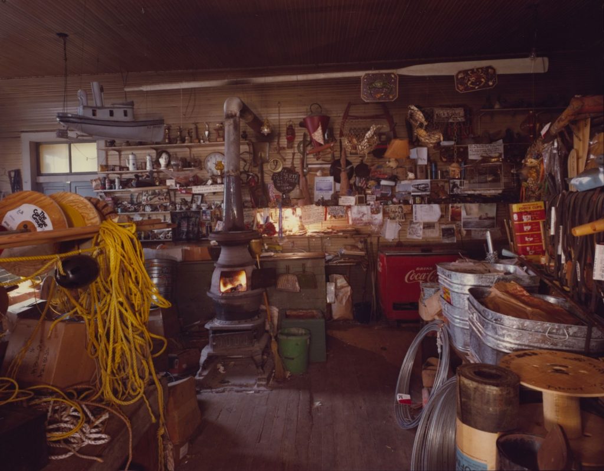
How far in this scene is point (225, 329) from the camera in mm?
4590

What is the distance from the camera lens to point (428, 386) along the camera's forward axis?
12.0 ft

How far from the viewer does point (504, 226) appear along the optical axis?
6.89 meters

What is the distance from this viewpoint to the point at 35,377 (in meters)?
2.23

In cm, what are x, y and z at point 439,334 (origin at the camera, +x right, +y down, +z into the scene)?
(133, 95, 332)

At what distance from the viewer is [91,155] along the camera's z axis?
7.67 metres

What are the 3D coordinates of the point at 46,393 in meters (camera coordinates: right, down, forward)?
(-1.65, 1.02, 2.22)

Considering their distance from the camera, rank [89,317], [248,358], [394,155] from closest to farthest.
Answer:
[89,317]
[248,358]
[394,155]

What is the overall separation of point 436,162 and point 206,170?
15.5 feet

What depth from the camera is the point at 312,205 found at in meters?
7.13

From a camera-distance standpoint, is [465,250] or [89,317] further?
[465,250]

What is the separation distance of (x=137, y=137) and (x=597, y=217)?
6072 millimetres

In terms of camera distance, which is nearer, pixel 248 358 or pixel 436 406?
pixel 436 406

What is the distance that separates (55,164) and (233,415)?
7.18 metres

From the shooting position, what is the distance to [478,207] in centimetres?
691

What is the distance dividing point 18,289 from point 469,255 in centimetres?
827

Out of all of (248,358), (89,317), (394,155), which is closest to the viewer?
(89,317)

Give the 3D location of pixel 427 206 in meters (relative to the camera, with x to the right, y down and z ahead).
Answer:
(2.53, -0.58, 6.97)

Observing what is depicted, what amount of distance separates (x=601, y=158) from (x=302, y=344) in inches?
146

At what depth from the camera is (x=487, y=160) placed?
675cm

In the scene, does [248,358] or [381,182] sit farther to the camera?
[381,182]

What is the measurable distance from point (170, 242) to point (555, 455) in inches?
277

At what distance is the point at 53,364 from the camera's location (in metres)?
2.23
